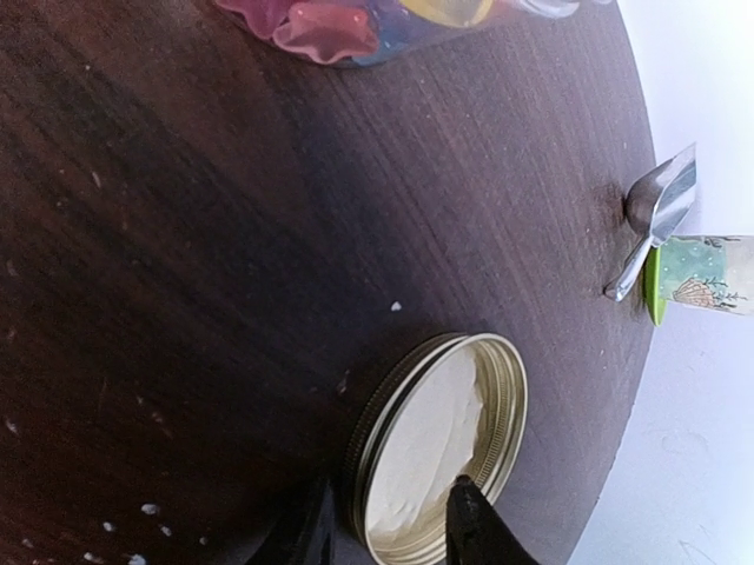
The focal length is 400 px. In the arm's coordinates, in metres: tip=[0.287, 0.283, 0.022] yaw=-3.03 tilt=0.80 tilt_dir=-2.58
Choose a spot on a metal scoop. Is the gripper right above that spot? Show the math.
Metal scoop: at (661, 199)
Where the gripper would land: (373, 484)
Gap right in the image ≈ 0.276 m
Gap up in the image ≈ 0.097 m
Image right, in the arm's axes = (cos(yaw), sin(yaw)) = (cos(-3.03), sin(-3.03)) = (-0.994, -0.111)
Image up, in the arm's axes = (-sin(yaw), cos(yaw)) = (0.111, -0.994)
Move = gap right × image right + gap up × image up = 0.276 × (-0.994, -0.111) + 0.097 × (0.111, -0.994) = (-0.264, -0.127) m
Goal = tip + move = (0.287, 0.283) + (-0.264, -0.127) = (0.023, 0.156) m
Distance to move = √((-0.264)² + (-0.127)²) = 0.293 m
Lined up (within 0.02 m)? 0.293 ≥ 0.02, so no
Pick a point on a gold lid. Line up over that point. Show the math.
Gold lid: at (501, 376)
Where the gripper would land: (373, 484)
Gap right in the image ≈ 0.061 m
Gap up in the image ≈ 0.015 m
Image right, in the arm's axes = (cos(yaw), sin(yaw)) = (cos(-3.03), sin(-3.03)) = (-0.994, -0.111)
Image up, in the arm's axes = (-sin(yaw), cos(yaw)) = (0.111, -0.994)
Move = gap right × image right + gap up × image up = 0.061 × (-0.994, -0.111) + 0.015 × (0.111, -0.994) = (-0.059, -0.022) m
Goal = tip + move = (0.287, 0.283) + (-0.059, -0.022) = (0.228, 0.261) m
Distance to move = √((-0.059)² + (-0.022)²) = 0.063 m
Lined up to begin with (within 0.02 m)? 0.063 ≥ 0.02, so no
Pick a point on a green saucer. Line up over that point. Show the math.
Green saucer: at (653, 294)
Where the gripper would land: (373, 484)
Gap right in the image ≈ 0.382 m
Gap up in the image ≈ 0.009 m
Image right, in the arm's axes = (cos(yaw), sin(yaw)) = (cos(-3.03), sin(-3.03)) = (-0.994, -0.111)
Image up, in the arm's axes = (-sin(yaw), cos(yaw)) = (0.111, -0.994)
Move = gap right × image right + gap up × image up = 0.382 × (-0.994, -0.111) + 0.009 × (0.111, -0.994) = (-0.379, -0.051) m
Goal = tip + move = (0.287, 0.283) + (-0.379, -0.051) = (-0.092, 0.232) m
Distance to move = √((-0.379)² + (-0.051)²) = 0.382 m
Lined up to begin with (within 0.02 m)? 0.382 ≥ 0.02, so no
